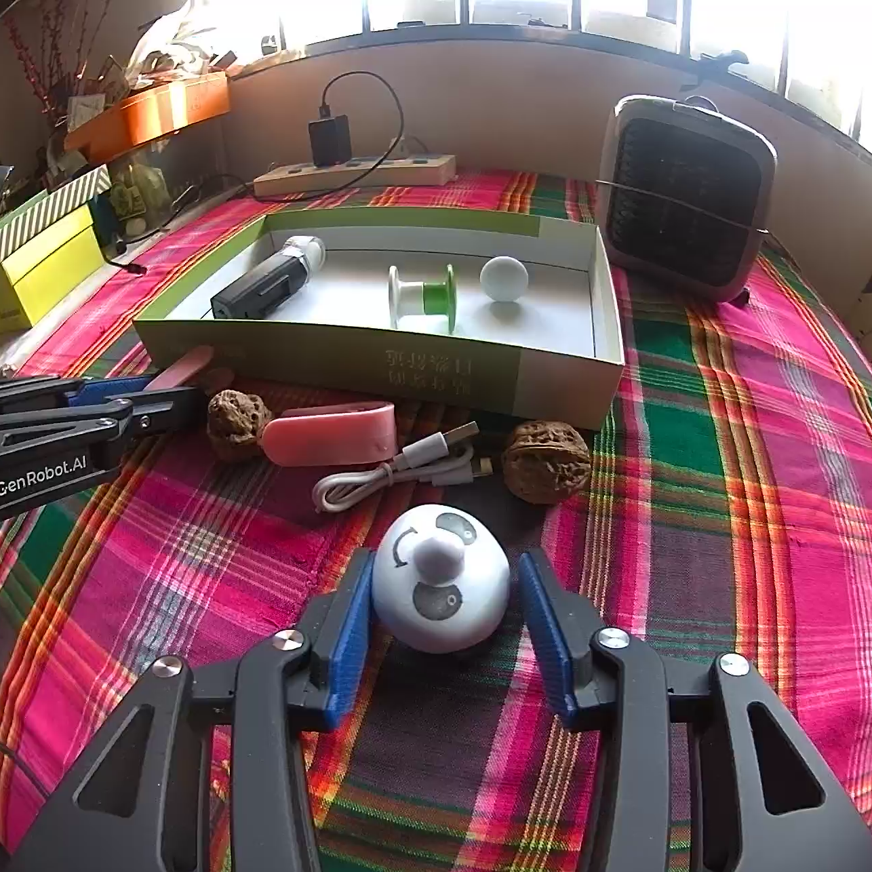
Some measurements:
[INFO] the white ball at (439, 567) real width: 4 centimetres.
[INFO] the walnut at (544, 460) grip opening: 3 centimetres.
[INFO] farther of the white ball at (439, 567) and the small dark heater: The small dark heater.
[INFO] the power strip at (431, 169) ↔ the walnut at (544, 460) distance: 40 centimetres.
